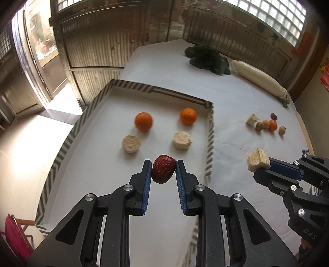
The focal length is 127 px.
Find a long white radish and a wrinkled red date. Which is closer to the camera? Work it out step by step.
Long white radish: pixel (259, 79), depth ≈ 35.9 cm
Wrinkled red date: pixel (163, 171), depth ≈ 11.0 cm
Depths: 11.0 < 35.9
Closer to the camera: wrinkled red date
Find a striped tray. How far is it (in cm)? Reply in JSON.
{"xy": [209, 131], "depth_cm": 21.8}
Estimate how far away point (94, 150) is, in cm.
19.2
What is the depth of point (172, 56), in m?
0.40
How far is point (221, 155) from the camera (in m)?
0.21
